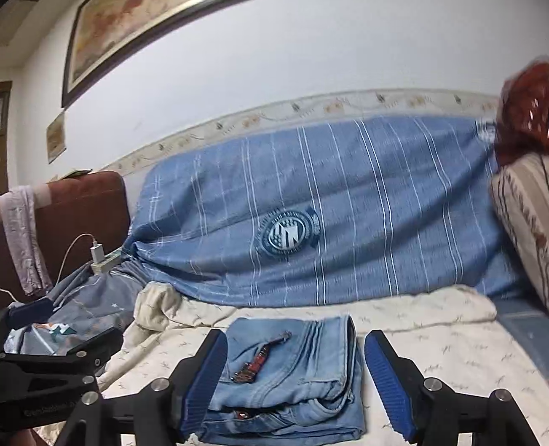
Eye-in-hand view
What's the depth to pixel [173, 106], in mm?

The camera is 998mm from pixel [173, 106].

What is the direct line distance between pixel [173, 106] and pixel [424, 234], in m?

That's roughly 1.061m.

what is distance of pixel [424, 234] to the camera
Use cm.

Estimated at 50.7cm.

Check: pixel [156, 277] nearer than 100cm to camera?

yes

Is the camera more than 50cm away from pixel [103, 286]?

yes

